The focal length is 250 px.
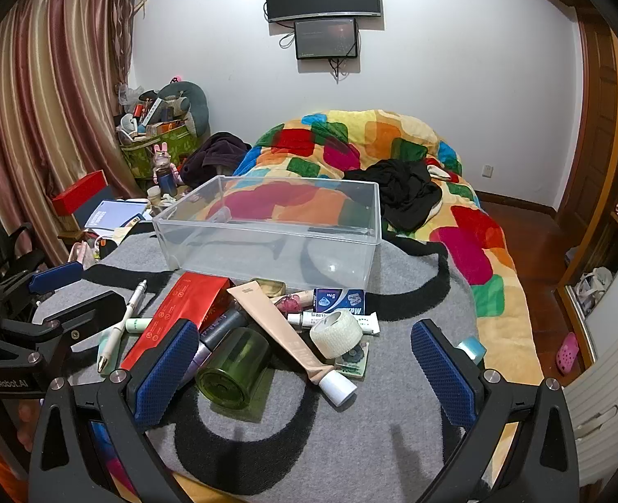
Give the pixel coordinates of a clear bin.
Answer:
(267,241)

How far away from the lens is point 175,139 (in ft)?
4.93

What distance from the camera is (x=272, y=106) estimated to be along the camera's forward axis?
160.5 centimetres

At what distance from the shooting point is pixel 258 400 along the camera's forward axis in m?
0.17

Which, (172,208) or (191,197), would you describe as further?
(191,197)

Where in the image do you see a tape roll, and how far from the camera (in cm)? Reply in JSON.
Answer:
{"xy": [336, 333], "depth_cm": 18.5}

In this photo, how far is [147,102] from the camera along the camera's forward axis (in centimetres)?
146.1

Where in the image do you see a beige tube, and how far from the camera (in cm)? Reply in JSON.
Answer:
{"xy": [283, 336], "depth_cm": 19.5}

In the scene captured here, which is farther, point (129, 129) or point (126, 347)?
point (129, 129)

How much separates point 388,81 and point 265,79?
2.784ft

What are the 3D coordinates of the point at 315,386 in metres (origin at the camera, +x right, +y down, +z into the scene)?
(0.006, 0.107, 0.180)

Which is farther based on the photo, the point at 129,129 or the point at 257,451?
the point at 129,129

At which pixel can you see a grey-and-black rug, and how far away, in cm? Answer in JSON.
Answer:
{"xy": [349, 430], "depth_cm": 14.9}

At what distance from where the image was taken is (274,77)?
57.41 inches

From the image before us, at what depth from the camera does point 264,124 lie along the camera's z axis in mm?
1708

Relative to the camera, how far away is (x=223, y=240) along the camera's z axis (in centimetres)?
25.6

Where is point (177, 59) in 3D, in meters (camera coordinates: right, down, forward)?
(-1.037, -1.536, 1.389)

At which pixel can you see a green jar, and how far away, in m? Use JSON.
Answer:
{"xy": [232, 369], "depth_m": 0.141}

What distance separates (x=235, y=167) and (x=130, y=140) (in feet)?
4.17

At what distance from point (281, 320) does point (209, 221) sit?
9.27 inches

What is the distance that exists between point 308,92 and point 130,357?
70.76 inches

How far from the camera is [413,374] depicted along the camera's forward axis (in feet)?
0.60
